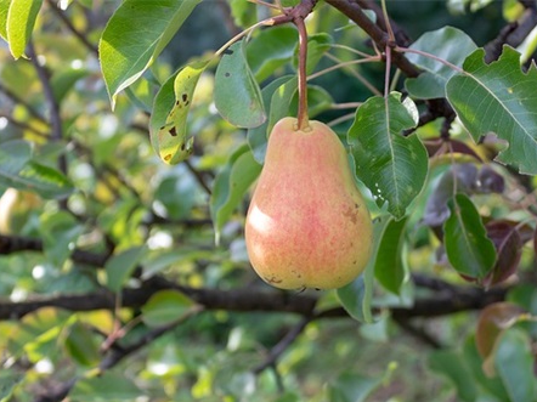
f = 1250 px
The image puts the pear stem at a depth of 637 mm.
Of the point at (283,239) and the point at (458,226), the more remote from the camera is the point at (458,226).
The depth of the leaf near (510,112) is 680 mm.
